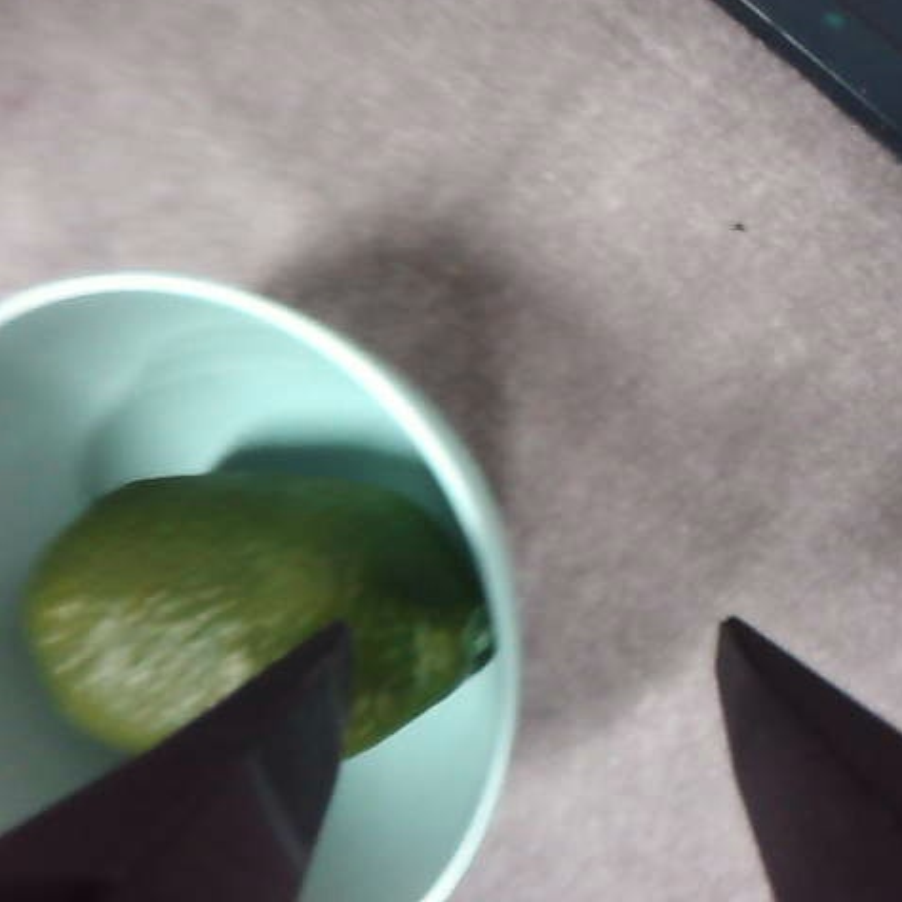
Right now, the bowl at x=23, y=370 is 10 cm from the gripper tips.
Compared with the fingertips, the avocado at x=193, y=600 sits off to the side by 6 cm left.
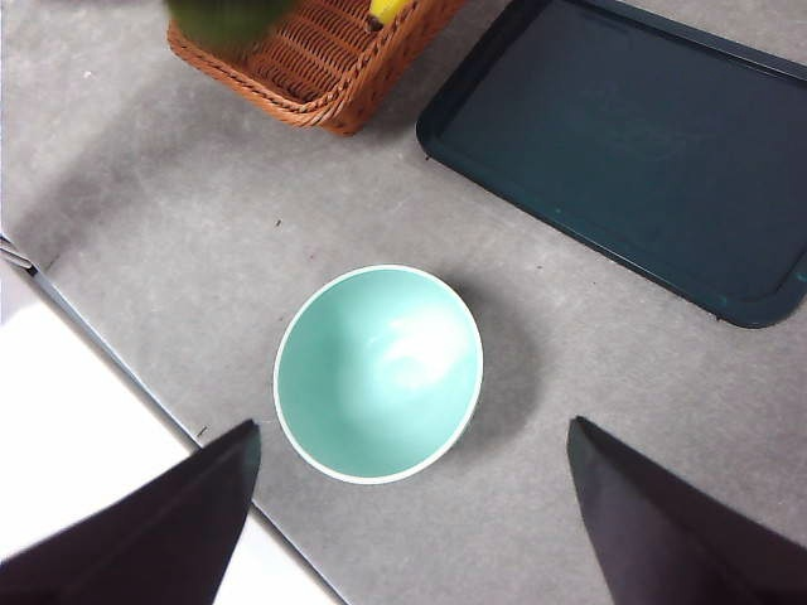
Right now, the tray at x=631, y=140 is 31 cm from the gripper tips.
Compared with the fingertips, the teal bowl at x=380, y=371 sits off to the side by 2 cm left.
